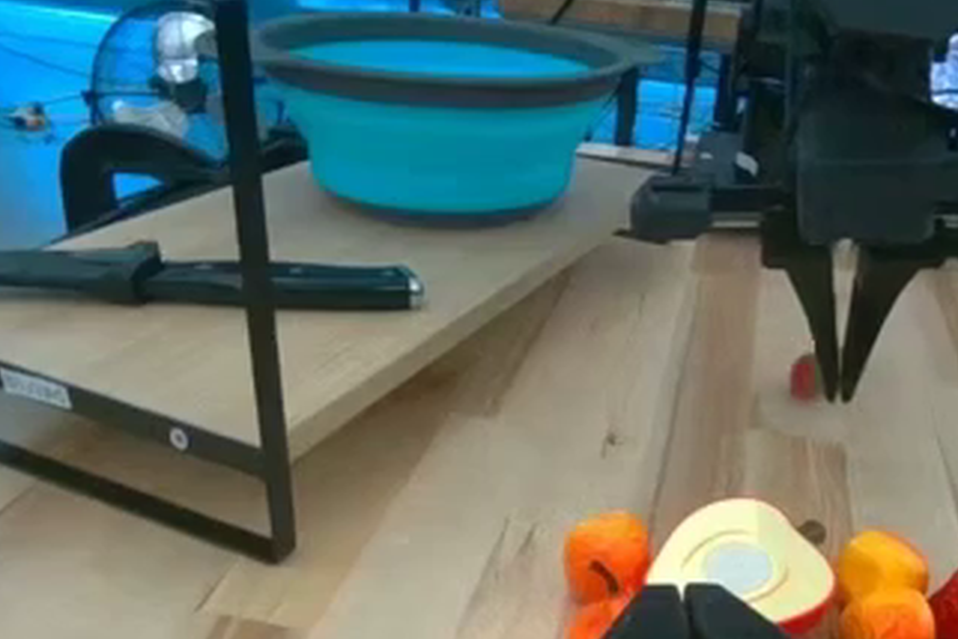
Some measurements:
When the knife at (126, 273) is spotted before the small orange fruit at (881, 565) during a straight side-to-side glance across the photo, toward which side, right or left, is the glance moving?
Options: right | left
right
Working up from the photo's lower edge, would the small orange fruit at (881, 565) be met later than the knife at (126, 273)?
Options: no | yes
no
Loading items starting from the right side of the image, is the knife at (126, 273) loaded after or before the small orange fruit at (881, 565)?
Options: before | after
after
To spot the wooden board at (159, 356) near the beginning of an edge-to-edge sweep of the photo, should the sweep begin at the right or left edge?
Options: right | left
left
